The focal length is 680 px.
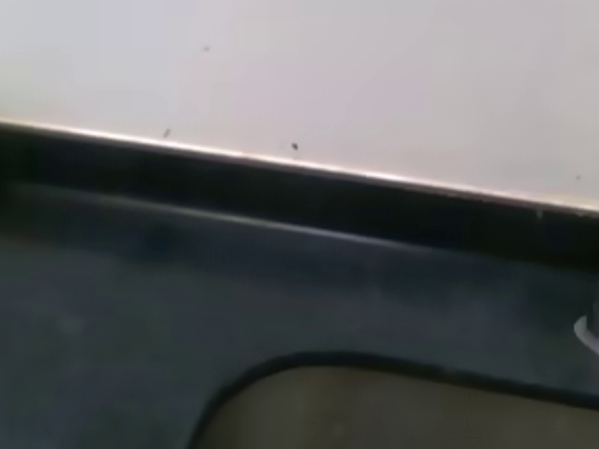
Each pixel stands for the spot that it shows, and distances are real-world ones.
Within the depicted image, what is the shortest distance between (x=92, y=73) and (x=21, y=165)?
9.4 centimetres

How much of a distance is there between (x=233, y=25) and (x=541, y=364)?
1.000ft

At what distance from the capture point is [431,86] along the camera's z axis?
479mm

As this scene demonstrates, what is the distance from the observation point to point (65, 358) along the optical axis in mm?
355

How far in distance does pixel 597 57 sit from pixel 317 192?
212mm

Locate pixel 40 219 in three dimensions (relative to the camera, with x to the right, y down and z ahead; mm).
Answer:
(-188, -4, 493)

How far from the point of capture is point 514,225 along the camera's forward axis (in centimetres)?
49.1

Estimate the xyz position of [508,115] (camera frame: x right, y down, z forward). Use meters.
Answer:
(0.146, -0.077, 0.478)

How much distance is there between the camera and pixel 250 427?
1.171ft

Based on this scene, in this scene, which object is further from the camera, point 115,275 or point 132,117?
point 132,117

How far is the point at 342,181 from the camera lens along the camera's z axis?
50.0cm

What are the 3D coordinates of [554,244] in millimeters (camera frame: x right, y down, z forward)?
(184, 14, 491)

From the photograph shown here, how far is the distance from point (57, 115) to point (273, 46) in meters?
0.184

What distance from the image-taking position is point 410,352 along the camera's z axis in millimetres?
389

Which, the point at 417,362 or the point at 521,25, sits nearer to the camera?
the point at 417,362

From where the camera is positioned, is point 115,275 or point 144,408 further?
point 115,275

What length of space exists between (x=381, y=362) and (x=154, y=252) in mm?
177

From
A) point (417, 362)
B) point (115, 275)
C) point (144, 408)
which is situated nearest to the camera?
point (144, 408)

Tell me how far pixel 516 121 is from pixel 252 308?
22.9 cm

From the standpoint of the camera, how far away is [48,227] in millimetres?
484

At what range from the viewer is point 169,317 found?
39.8 centimetres

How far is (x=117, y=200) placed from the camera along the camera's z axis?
1.739ft

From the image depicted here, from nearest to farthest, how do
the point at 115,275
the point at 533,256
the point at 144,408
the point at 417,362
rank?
the point at 144,408
the point at 417,362
the point at 115,275
the point at 533,256
